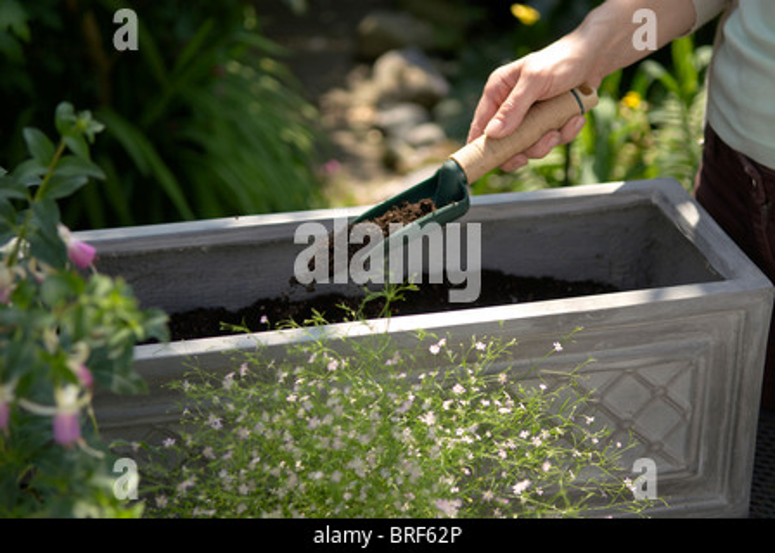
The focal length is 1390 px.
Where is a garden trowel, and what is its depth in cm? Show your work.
Pixel: (476, 168)
Edges: (334, 272), (590, 88)
Size in pixels = √((590 − 334)² + (272 − 88)²) = 315 px
Actual size ≈ 27.5 cm
Depth = focal length × actual size / size in pixels = 1390 × 27.5 / 315 = 121.3 cm
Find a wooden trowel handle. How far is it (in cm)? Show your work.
Pixel: (525, 133)
Edges: (461, 168), (594, 90)
Size in pixels = √((594 − 461)² + (168 − 90)²) = 154 px
Actual size ≈ 13.5 cm
Depth = focal length × actual size / size in pixels = 1390 × 13.5 / 154 = 121.9 cm
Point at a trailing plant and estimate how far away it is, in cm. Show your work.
Pixel: (384, 438)
Edges: (153, 448), (627, 444)
Size in pixels = √((627 − 153)² + (448 − 444)²) = 474 px
Actual size ≈ 35.6 cm
Depth = focal length × actual size / size in pixels = 1390 × 35.6 / 474 = 104.4 cm
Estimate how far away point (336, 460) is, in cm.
99.1
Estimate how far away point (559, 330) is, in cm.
110.1
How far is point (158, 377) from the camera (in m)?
1.069
